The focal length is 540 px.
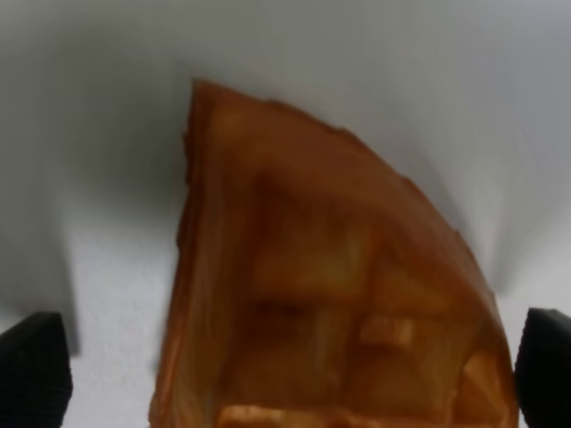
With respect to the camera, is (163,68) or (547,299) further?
(547,299)

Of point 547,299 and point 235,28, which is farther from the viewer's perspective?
point 547,299

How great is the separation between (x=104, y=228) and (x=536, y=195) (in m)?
0.10

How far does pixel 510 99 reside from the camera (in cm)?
12.0

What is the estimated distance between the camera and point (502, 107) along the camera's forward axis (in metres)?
0.12

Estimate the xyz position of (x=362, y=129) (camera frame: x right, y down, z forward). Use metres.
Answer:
(0.017, -0.019, 0.117)

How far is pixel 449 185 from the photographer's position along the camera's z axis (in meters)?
0.12

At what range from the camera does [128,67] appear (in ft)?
0.35

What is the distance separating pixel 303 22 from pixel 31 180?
0.06m

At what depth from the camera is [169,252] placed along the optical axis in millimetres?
120

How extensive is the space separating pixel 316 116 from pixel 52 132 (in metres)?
0.05

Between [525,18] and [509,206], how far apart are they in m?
0.04

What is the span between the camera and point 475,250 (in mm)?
131

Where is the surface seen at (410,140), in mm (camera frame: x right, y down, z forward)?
(28, -17, 119)

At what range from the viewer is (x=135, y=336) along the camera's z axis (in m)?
0.12

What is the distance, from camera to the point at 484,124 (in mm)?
120
